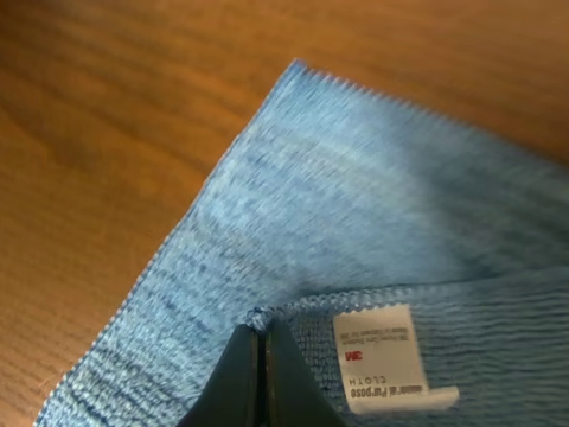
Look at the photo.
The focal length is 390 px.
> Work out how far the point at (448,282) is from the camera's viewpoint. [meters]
0.122 meters.
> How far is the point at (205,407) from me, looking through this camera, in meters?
0.058 meters.
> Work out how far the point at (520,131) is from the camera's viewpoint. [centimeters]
13.3 centimeters.
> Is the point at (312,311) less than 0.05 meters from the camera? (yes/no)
No.
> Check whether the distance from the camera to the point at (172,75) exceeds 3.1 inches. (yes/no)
Yes.
